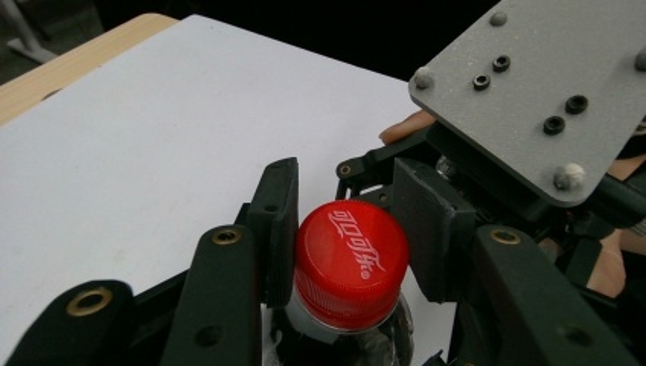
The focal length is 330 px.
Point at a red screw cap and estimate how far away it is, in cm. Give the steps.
Pixel: (351, 260)
Opposite edges: (296, 263), (406, 267)
Size in the image = sqrt((406 - 296)^2 + (267 - 263)^2) = 110 px
Real size: about 2.9 cm
Depth = focal length * real size / size in the image = 330 * 2.9 / 110 = 8.7 cm
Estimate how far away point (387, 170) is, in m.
0.166
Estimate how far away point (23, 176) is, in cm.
31.4
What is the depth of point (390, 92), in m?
0.467
